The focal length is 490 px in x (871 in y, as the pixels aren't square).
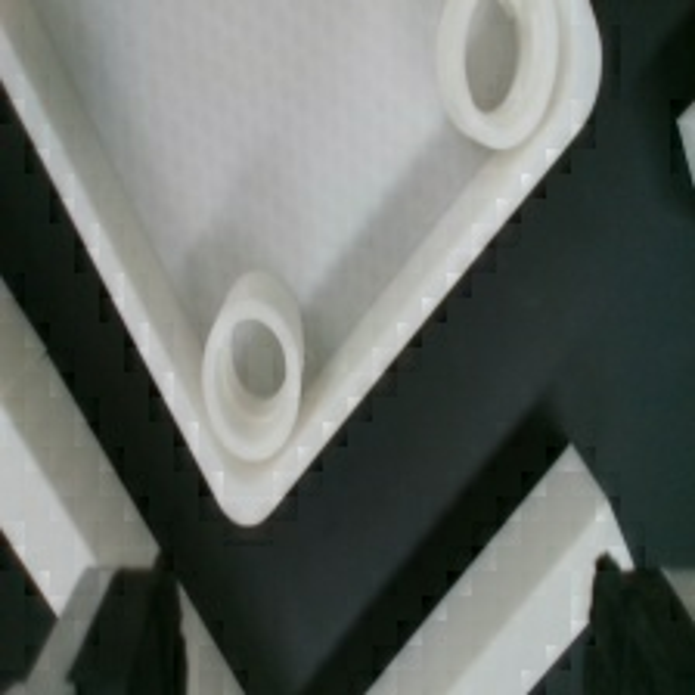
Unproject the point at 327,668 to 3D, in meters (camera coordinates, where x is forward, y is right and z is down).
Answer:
(0.219, -0.011, 0.082)

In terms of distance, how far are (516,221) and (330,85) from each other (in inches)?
3.07

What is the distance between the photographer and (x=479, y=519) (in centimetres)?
21.1

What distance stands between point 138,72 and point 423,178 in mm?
105

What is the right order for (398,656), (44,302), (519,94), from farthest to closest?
(398,656) > (44,302) > (519,94)

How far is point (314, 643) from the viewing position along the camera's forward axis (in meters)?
0.217

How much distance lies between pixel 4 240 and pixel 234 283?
0.085 metres

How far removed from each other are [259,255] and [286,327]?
1.05 inches

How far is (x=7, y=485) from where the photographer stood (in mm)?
169

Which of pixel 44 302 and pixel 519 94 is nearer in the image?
pixel 519 94

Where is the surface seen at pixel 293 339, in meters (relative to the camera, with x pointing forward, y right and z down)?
(0.171, -0.021, 0.000)

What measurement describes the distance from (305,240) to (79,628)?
0.126 metres

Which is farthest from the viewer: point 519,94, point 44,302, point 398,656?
point 398,656

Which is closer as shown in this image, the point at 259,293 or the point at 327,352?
the point at 259,293

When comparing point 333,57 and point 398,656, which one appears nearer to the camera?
point 333,57

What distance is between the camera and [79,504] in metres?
0.174

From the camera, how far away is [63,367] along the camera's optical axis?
191 millimetres

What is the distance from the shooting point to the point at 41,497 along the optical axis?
0.560ft

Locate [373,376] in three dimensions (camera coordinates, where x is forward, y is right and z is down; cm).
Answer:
(16.8, 0.7, 0.7)

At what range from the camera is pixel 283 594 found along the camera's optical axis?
8.36 inches

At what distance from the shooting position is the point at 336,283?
0.190 meters

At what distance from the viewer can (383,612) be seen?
216 millimetres

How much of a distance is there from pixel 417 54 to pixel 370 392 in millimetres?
75
